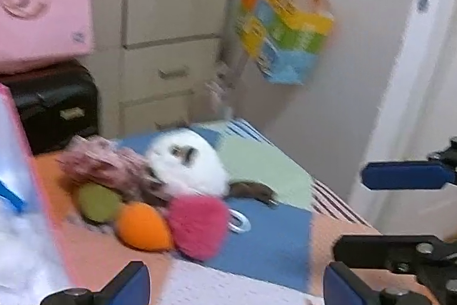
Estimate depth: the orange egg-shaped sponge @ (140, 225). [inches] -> Looks like 14.9 inches.
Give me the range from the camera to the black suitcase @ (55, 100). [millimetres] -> The black suitcase @ (55, 100) sits about 905 millimetres away.
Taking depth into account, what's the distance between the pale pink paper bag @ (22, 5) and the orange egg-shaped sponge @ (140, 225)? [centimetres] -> Approximately 72.5 centimetres.
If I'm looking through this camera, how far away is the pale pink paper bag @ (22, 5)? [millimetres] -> I'd say 842 millimetres.
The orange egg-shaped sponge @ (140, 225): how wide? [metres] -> About 0.048 metres.
